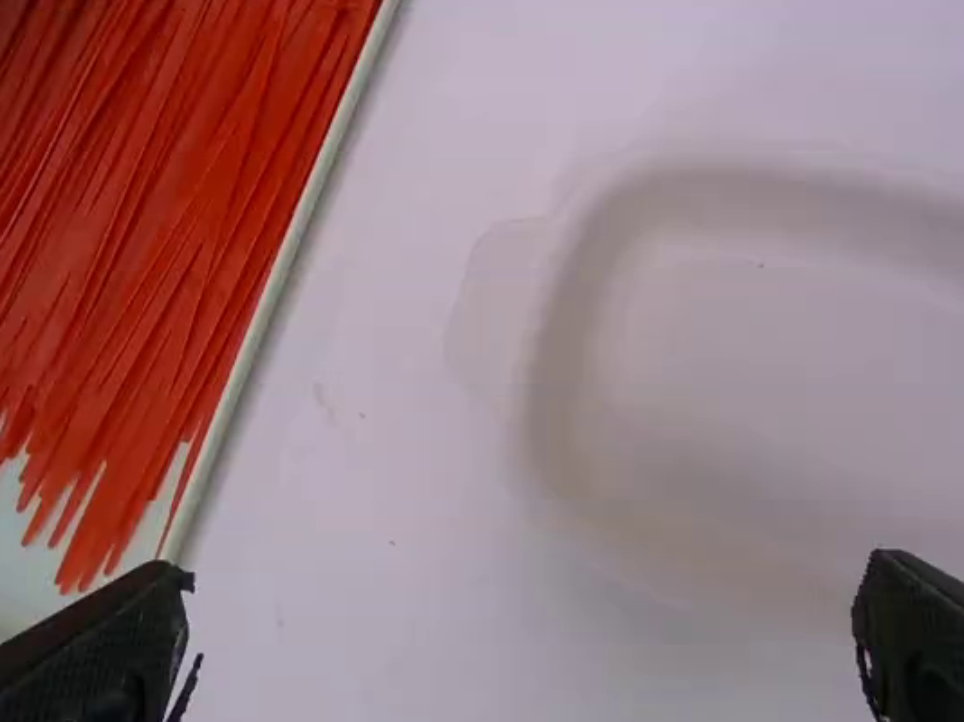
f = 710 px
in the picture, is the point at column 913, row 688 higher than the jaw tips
No.
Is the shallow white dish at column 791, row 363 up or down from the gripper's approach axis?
Move down.
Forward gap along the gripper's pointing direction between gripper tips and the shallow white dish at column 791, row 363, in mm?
Something like 150 mm.
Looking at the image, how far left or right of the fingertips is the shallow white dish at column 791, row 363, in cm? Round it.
9 cm right, approximately.
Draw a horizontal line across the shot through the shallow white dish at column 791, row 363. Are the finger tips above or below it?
In the shot, the finger tips are below the shallow white dish at column 791, row 363.
